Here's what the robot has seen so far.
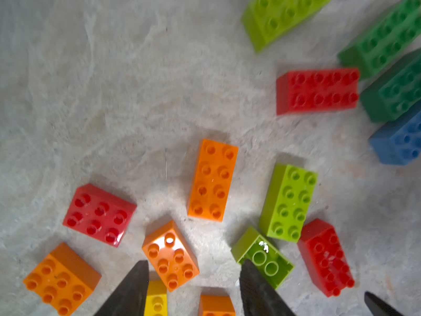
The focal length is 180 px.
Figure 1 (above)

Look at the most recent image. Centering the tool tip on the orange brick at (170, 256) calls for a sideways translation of 2.0 cm to the left.
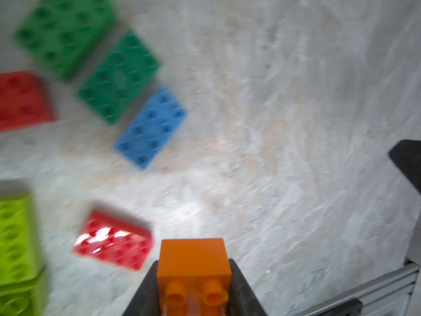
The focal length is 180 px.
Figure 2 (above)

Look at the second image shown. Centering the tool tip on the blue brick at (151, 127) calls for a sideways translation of 3.7 cm to the left.
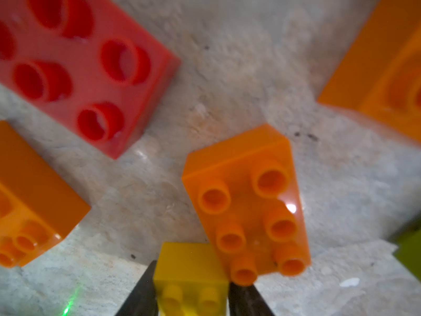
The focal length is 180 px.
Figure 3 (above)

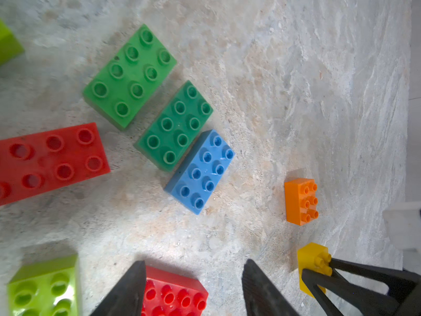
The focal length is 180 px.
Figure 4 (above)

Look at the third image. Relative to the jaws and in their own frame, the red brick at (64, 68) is 3.2 cm to the left, 8.8 cm up and 1.4 cm back.
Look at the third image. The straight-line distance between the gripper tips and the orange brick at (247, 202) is 6.1 cm.
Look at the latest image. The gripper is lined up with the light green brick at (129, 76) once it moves 4.3 cm to the left and 8.4 cm up.
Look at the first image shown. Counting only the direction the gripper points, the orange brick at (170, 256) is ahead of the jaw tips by 3.8 cm.
